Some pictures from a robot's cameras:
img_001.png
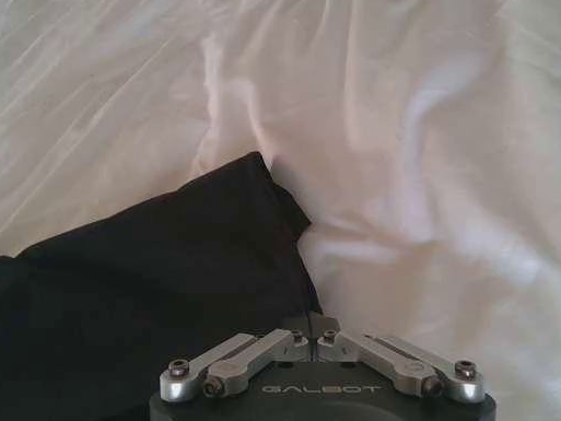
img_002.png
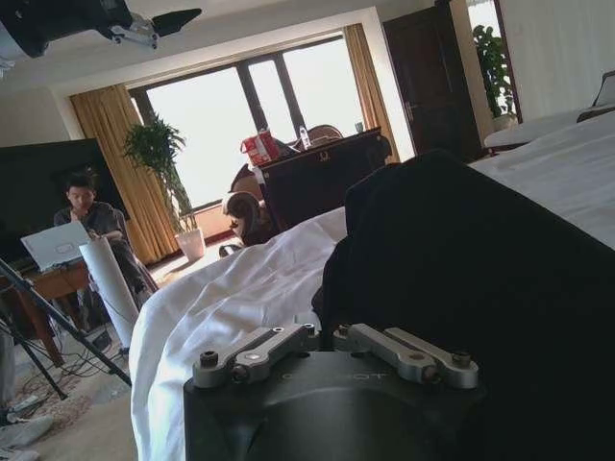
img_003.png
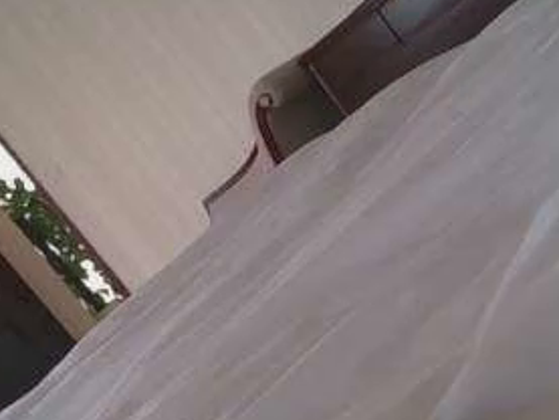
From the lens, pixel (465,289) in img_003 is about 33 centimeters away.
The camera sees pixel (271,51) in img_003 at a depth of 381 centimeters.
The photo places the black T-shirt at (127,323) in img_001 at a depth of 28 centimeters.
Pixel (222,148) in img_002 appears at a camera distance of 484 centimeters.
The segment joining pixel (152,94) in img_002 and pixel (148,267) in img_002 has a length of 212 centimeters.
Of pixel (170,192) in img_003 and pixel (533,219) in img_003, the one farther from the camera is pixel (170,192) in img_003.
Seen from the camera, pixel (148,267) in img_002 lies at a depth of 460 centimeters.
